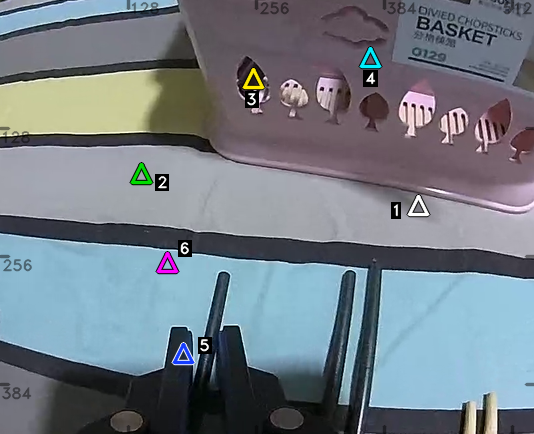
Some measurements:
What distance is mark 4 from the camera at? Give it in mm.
Along the camera's viewing axis, mark 4 is 111 mm out.
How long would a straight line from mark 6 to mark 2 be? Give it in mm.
Straight-line distance, mark 6 to mark 2: 43 mm.
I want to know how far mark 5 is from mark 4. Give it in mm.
Between mark 5 and mark 4, the distance is 97 mm.
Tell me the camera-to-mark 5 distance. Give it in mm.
Mark 5 is at a depth of 100 mm.
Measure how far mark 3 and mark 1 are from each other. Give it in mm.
A string stretched from mark 3 to mark 1 would measure 74 mm.
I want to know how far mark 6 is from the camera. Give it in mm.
Looking through the camera, mark 6 is about 135 mm away.
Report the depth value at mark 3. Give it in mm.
Mark 3 sits 141 mm from the camera.
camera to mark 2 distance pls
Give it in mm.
Measured from the camera, mark 2 is 158 mm away.
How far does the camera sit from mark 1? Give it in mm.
From the viewpoint of this photo, mark 1 is 142 mm away.
